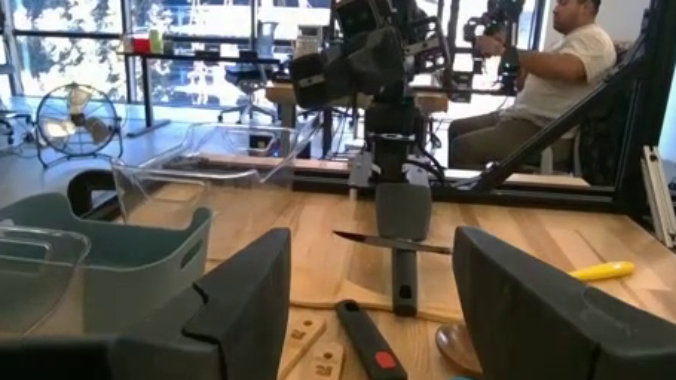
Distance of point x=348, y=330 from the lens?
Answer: 41.8 centimetres
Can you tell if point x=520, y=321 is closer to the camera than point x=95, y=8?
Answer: yep
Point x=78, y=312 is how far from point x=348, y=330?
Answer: 21.0 centimetres
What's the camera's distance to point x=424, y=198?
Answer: 66.1 centimetres
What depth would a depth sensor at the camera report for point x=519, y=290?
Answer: 7.7 centimetres
